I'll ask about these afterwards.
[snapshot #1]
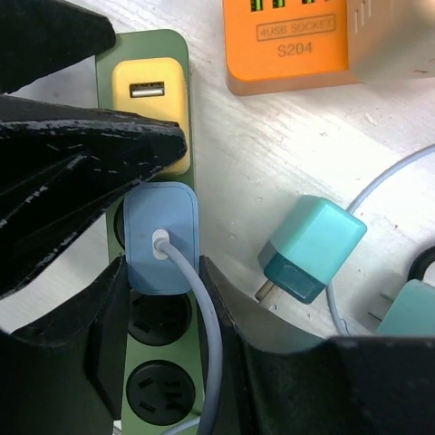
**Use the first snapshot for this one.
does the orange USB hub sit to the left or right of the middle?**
right

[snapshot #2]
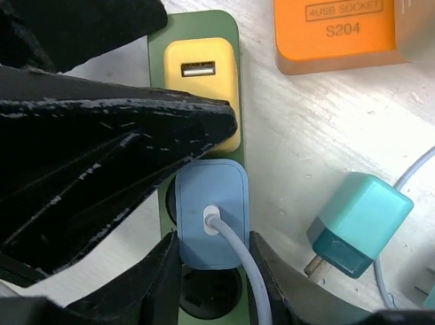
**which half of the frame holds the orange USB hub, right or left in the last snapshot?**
right

